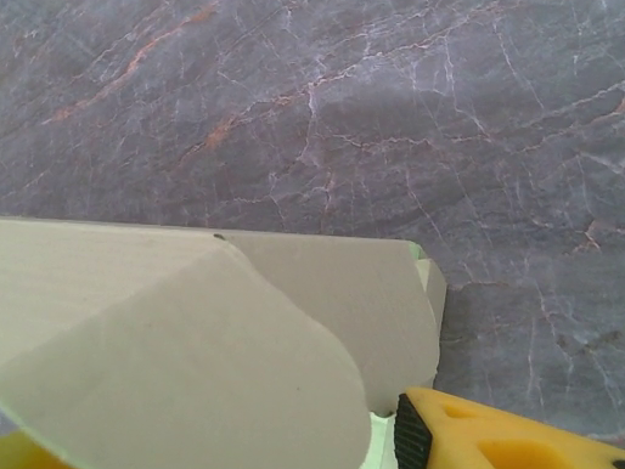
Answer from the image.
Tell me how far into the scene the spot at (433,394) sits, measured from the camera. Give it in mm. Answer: I'd estimate 87 mm.
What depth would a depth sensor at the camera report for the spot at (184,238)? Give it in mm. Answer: 71 mm.
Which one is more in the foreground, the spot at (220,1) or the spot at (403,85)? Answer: The spot at (403,85) is in front.
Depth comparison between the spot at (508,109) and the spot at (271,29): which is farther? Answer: The spot at (271,29) is the farther one.
